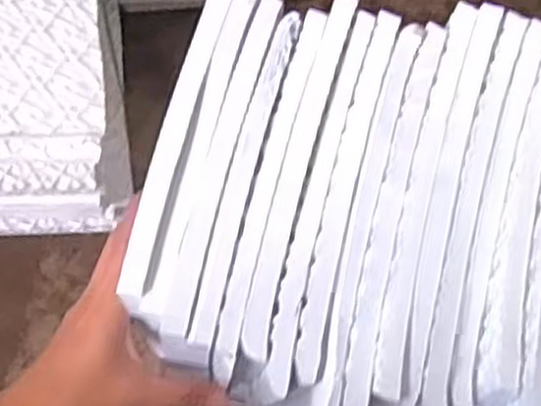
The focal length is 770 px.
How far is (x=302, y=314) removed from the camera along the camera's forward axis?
0.35m

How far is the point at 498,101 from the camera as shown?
0.39 m

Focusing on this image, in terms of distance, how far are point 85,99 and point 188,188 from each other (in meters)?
0.09

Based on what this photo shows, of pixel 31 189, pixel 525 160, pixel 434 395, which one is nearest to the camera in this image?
pixel 434 395

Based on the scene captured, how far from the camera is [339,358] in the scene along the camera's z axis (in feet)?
1.14

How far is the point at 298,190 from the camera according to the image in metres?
0.37

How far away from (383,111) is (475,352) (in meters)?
0.12

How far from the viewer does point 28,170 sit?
484 millimetres

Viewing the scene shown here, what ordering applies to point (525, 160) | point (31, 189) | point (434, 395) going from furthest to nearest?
1. point (31, 189)
2. point (525, 160)
3. point (434, 395)

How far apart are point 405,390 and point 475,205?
9.3 cm

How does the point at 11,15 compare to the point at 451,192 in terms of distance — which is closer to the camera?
the point at 451,192

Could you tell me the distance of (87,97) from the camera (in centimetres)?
41.1

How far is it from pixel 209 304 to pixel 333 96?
12.1cm

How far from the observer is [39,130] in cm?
40.2

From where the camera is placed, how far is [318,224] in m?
0.37

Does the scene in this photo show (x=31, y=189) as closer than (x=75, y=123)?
No

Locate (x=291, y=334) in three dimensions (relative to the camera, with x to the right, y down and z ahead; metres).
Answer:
(0.009, 0.059, 0.349)

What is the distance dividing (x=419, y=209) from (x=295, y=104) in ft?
0.26

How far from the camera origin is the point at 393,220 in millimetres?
367

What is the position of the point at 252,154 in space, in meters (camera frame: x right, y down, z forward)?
(-0.009, -0.023, 0.373)

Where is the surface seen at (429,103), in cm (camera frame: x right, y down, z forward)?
(7.7, -4.9, 38.7)

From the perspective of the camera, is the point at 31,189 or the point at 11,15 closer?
the point at 11,15

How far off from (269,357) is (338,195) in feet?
0.27
